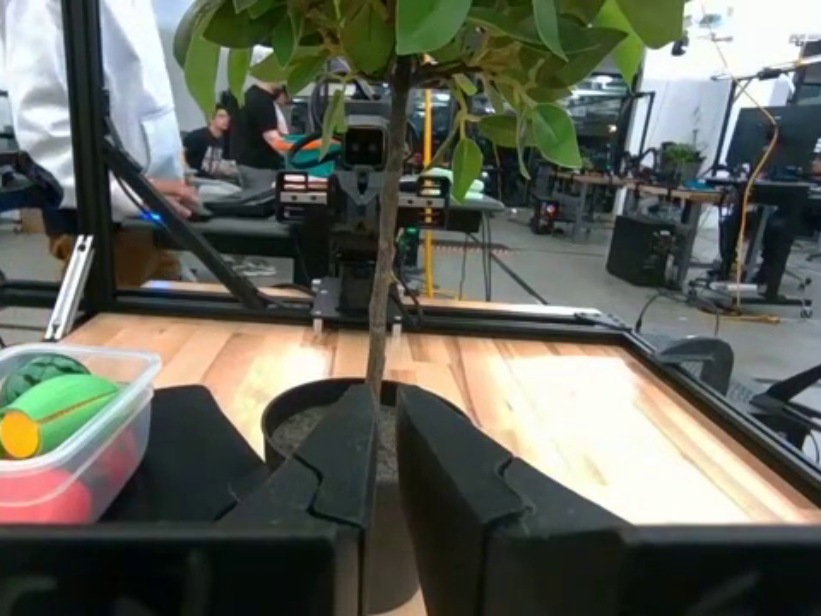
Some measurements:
Q: What three-part shift, in the hand's frame, reaches the glossy red fruit located at (64,510)?
A: 6.6 inches to the left, then 6.2 inches down, then 6.2 inches forward
Q: Tell me which way, left or right, the TCP should go for the striped green ball located at (53,365).
A: left
Q: Along the gripper's pointing direction, would the striped green ball located at (53,365) lie beyond a 7.4 inches advance?
A: yes
